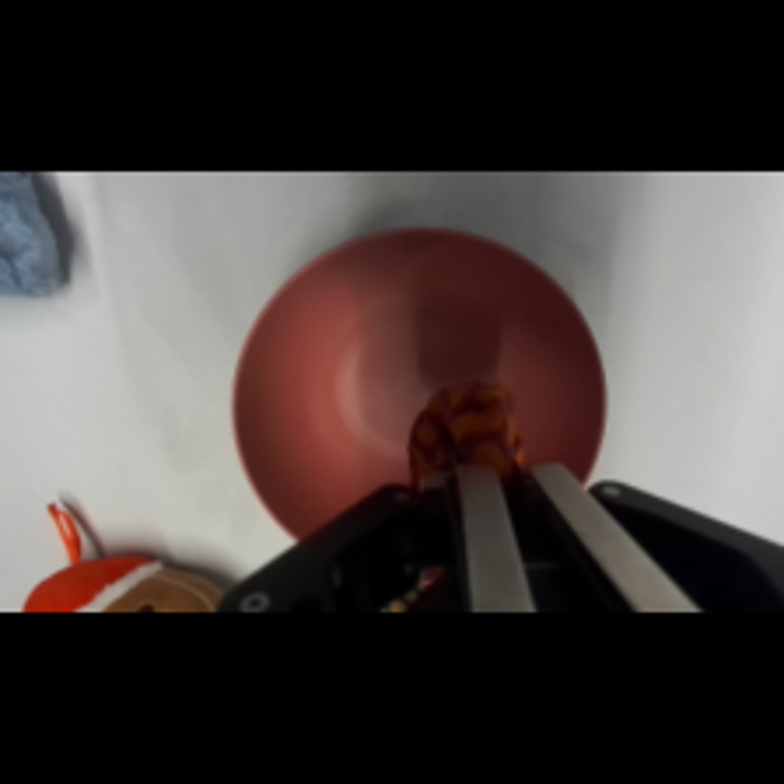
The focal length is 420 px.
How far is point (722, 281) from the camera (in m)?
0.23
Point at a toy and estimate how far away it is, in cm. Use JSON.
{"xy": [124, 582], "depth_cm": 24.8}
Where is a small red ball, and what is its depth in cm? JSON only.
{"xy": [460, 421], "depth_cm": 13.9}
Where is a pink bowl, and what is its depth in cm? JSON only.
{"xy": [376, 358], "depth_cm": 23.7}
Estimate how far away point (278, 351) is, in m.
0.20
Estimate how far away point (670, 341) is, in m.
0.24
